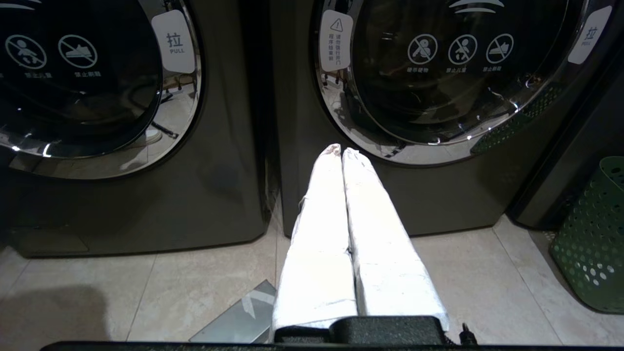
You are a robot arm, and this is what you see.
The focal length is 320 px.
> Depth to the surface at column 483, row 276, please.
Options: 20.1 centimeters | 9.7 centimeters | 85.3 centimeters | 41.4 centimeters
85.3 centimeters
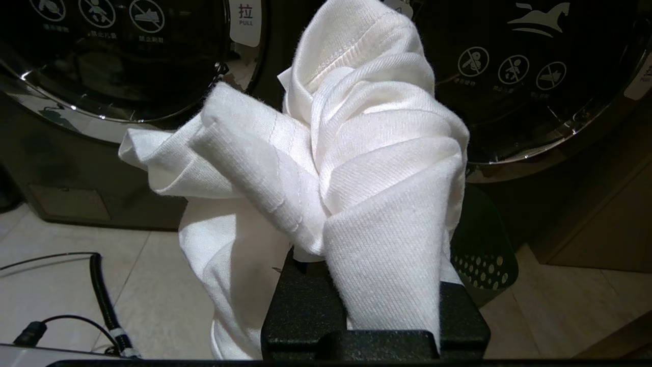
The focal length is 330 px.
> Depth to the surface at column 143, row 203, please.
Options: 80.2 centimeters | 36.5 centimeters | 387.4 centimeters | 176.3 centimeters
80.2 centimeters
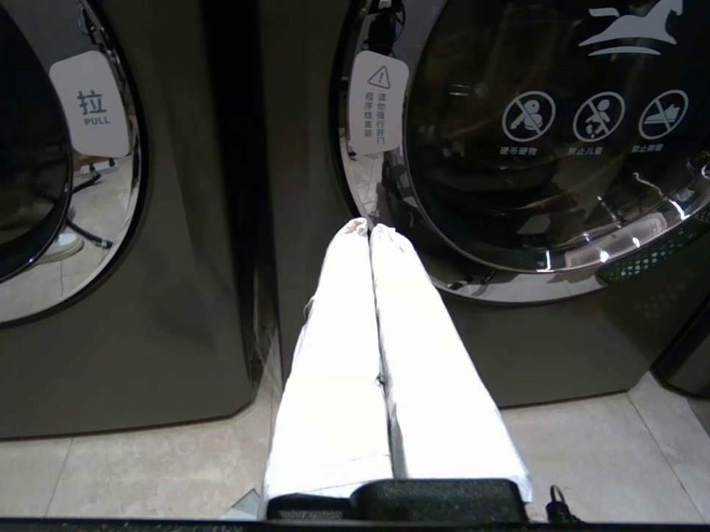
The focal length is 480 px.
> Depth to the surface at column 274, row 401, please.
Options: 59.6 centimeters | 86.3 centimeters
86.3 centimeters
